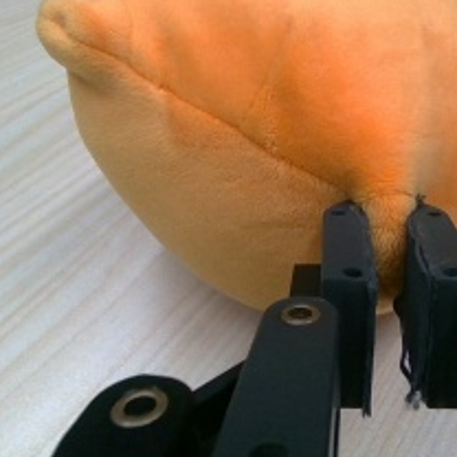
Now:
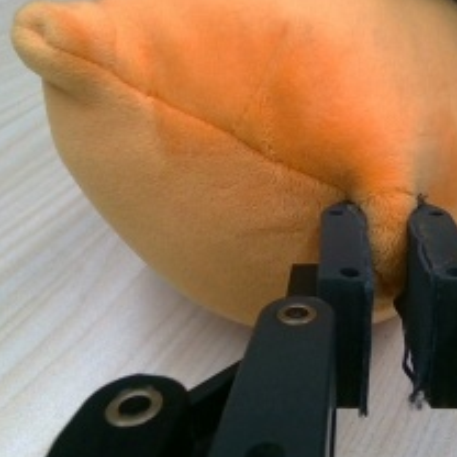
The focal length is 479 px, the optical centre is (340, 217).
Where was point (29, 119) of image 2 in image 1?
[58, 99]
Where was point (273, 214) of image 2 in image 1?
moved
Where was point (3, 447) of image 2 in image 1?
[33, 410]
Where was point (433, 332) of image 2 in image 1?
on the gripper
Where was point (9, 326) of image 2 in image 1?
[39, 297]
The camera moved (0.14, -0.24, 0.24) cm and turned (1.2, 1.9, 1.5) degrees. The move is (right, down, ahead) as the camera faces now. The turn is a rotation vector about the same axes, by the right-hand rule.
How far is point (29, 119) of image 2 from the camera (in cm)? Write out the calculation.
Match in image 1: (58, 99)
Lens distortion: small
With the camera's turn undone = (58, 99) rotated by (-1.2, -1.9, -1.5) degrees = (35, 115)
Shift in x = 35 - 29 = 6 px, too small to triangulate
Estimated depth ≈ 23.0 cm
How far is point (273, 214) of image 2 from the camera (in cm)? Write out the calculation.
Match in image 1: it moved, so can't triangulate
Estimated depth ≈ 9.8 cm
